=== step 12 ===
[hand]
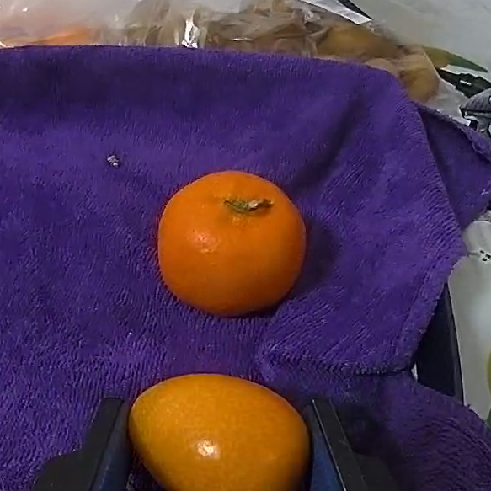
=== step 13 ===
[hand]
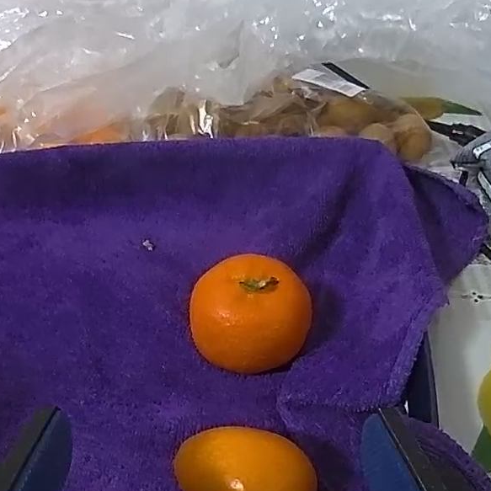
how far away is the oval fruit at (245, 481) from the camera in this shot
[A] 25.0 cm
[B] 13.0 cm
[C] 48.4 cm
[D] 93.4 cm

B

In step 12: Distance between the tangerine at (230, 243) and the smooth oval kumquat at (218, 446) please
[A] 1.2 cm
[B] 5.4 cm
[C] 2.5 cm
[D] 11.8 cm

B

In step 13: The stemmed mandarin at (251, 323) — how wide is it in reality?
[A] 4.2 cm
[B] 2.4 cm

A

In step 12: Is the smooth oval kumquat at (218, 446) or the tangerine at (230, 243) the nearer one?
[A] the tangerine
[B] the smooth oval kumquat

B

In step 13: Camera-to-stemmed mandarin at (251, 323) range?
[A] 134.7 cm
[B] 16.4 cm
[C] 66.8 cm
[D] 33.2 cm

B

